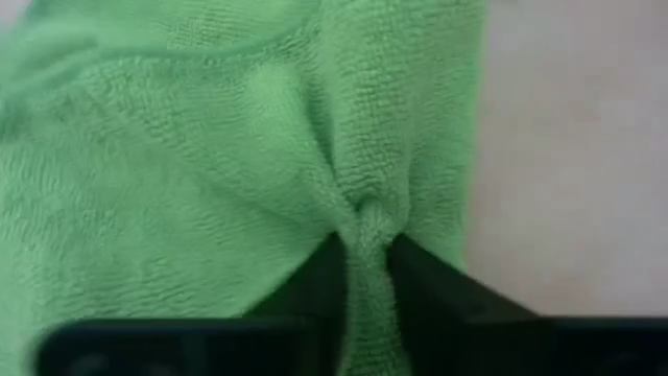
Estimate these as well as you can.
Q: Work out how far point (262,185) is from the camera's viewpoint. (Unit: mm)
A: 110 millimeters.
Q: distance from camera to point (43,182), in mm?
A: 121 millimeters.
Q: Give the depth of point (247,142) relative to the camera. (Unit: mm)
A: 114 millimeters.
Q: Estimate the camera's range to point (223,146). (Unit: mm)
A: 115 millimeters.
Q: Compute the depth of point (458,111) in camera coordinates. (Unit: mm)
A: 107 millimeters.
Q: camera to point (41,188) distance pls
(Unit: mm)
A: 121 millimeters.
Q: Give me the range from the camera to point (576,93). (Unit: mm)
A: 106 millimeters.
